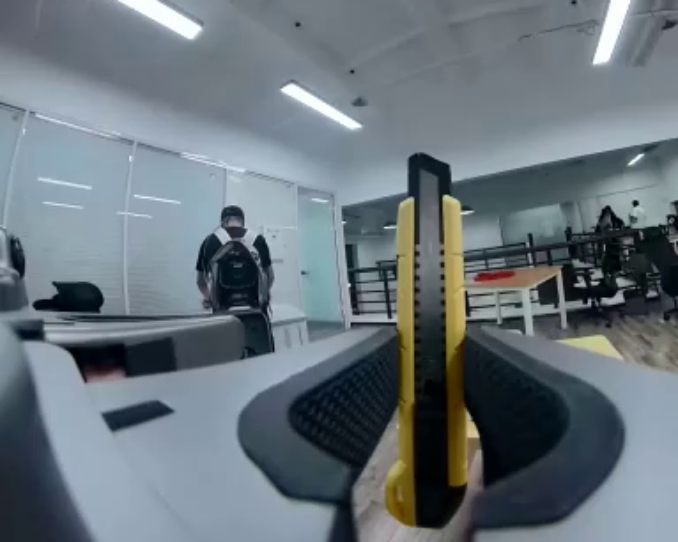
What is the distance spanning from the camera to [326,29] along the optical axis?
2.278 meters

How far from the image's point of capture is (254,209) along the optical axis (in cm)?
336.9

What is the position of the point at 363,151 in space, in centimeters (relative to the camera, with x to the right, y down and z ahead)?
(34.5, -201.5, 429.7)

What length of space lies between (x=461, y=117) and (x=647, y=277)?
11.105 feet

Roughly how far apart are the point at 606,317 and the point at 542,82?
128.64 inches

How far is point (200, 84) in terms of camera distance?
2757 mm

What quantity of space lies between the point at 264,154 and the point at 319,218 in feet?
4.870

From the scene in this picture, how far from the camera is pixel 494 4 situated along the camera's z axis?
60.52 inches

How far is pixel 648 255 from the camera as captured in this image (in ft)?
4.992

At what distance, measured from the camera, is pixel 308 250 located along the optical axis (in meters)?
4.751

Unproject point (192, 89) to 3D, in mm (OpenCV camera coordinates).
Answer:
(-1878, -1937, 2708)

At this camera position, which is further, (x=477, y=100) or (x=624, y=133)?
(x=477, y=100)

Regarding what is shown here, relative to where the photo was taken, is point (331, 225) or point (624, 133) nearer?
point (624, 133)

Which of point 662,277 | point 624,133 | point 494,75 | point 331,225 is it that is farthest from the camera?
point 331,225

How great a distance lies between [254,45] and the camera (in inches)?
95.54

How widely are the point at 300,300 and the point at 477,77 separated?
4088 millimetres

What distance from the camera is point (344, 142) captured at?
4.516 metres
